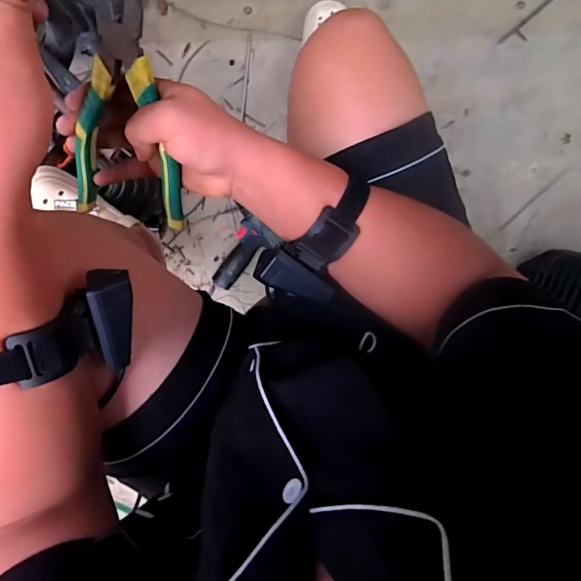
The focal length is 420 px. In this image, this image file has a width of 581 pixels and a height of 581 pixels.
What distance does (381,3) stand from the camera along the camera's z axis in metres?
0.941

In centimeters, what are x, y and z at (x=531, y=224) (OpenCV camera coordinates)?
(62.1, -17.5, 115.5)

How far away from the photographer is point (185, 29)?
910mm

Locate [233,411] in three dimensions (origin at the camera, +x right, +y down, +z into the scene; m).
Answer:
(-0.046, 0.093, 0.334)

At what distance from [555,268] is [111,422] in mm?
941

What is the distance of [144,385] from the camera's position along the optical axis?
1.164 feet

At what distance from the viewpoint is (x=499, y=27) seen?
97.7 centimetres

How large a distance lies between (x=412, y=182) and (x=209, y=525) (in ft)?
1.226

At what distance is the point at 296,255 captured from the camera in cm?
36.1

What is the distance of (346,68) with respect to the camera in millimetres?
402

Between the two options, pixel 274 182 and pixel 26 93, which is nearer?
pixel 26 93

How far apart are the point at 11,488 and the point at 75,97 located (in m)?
0.292

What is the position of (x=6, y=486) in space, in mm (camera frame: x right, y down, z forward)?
(-184, 126, 266)

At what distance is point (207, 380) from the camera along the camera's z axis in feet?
1.293

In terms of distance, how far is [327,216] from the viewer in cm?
34.0

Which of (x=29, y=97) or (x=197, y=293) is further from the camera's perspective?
(x=197, y=293)

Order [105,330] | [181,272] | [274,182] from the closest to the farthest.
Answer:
[105,330], [274,182], [181,272]

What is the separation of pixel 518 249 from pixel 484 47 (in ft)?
1.702

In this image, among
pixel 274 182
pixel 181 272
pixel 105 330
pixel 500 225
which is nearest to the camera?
pixel 105 330

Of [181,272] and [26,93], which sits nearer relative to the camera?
[26,93]

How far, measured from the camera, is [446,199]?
0.458 meters

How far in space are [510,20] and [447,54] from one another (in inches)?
5.94

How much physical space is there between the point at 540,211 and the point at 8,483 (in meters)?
1.220
